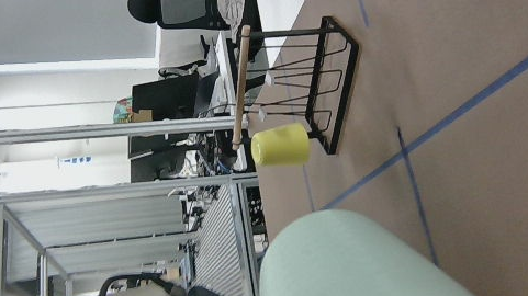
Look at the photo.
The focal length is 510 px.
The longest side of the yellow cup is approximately 9.9 cm.
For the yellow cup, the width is 6.7 cm.
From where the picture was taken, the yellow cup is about 86.6 cm away.
